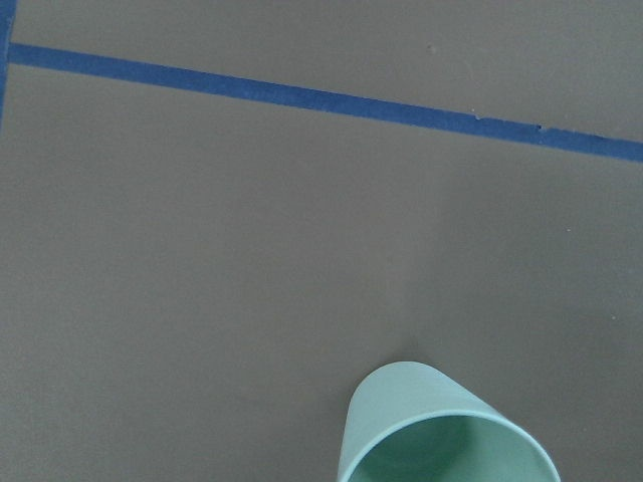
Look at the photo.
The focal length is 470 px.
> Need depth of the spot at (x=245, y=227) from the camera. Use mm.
229 mm
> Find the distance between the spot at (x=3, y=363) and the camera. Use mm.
233 mm
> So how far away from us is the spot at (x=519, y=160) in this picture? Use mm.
227 mm
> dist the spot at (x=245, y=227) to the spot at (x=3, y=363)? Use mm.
140 mm
